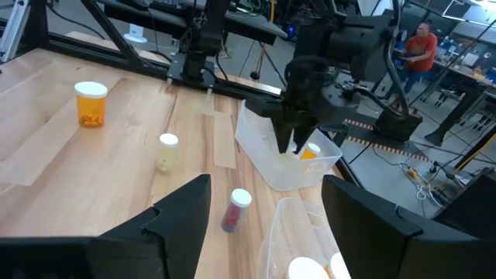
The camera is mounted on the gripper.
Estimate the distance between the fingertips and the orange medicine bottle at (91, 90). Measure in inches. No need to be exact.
About 16 in from the orange medicine bottle at (91, 90).
